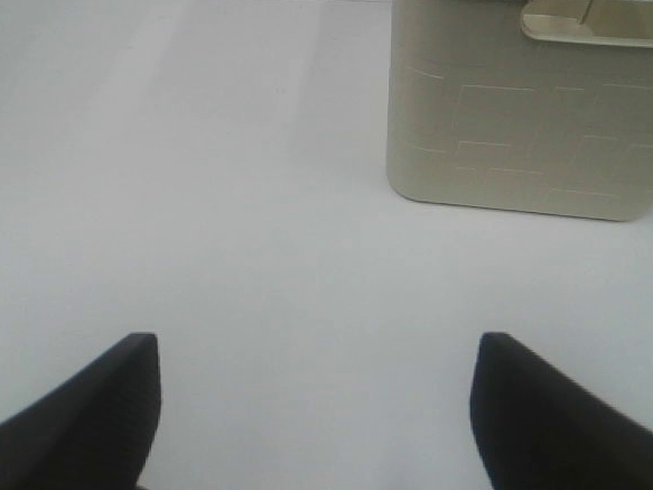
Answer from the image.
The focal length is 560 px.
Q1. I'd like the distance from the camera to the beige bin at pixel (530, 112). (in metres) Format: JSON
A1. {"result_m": 0.389}

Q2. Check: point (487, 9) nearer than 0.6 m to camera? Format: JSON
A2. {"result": true}

